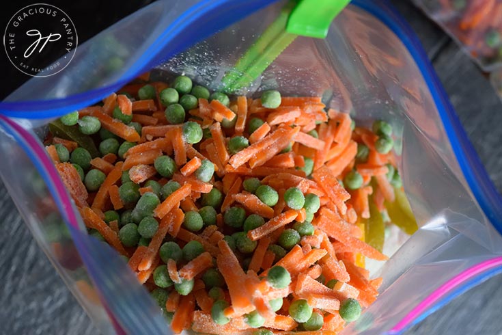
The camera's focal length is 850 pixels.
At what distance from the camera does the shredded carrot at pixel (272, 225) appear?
The shredded carrot at pixel (272, 225) appears at a camera distance of 315 mm.
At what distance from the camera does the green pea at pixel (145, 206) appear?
The green pea at pixel (145, 206) appears at a camera distance of 310 mm.
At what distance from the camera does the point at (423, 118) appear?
The point at (423, 118) appears at a camera distance of 349 mm.
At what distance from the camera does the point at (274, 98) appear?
The point at (274, 98) appears at a camera distance of 346 mm.
